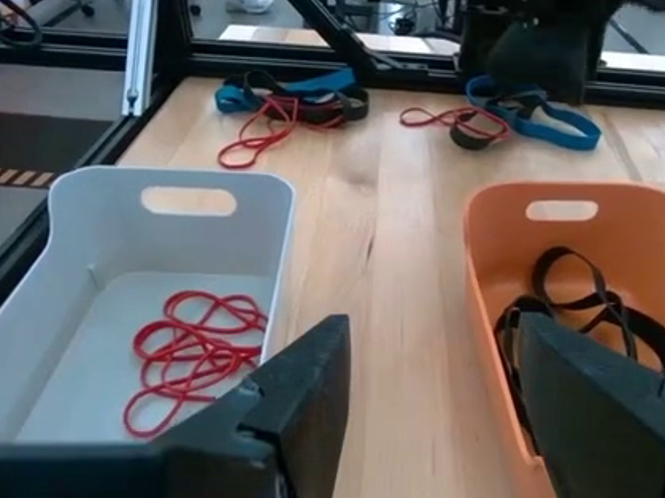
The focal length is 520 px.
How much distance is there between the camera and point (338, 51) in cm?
58.1

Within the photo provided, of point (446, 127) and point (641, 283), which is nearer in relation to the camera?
point (641, 283)

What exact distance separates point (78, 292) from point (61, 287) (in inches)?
0.66

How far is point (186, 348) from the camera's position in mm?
307

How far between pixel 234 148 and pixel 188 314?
0.212 meters

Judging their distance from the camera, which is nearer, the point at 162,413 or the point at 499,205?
the point at 162,413

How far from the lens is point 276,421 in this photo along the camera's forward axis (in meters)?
0.064

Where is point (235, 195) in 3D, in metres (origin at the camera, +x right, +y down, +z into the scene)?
(-0.058, -0.032, 0.320)

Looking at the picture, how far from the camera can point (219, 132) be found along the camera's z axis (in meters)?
0.518

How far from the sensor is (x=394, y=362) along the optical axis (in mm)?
304

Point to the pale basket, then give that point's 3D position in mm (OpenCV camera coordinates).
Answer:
(96,287), at (-149, 25, 340)

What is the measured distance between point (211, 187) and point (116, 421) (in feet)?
0.453

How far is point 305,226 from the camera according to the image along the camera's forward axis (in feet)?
1.326

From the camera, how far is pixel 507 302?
335 mm

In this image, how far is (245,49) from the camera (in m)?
0.633

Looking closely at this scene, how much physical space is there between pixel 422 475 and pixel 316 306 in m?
0.127

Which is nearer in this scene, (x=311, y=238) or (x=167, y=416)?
(x=167, y=416)

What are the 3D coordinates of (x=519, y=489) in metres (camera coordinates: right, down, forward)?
(0.084, 0.108, 0.223)
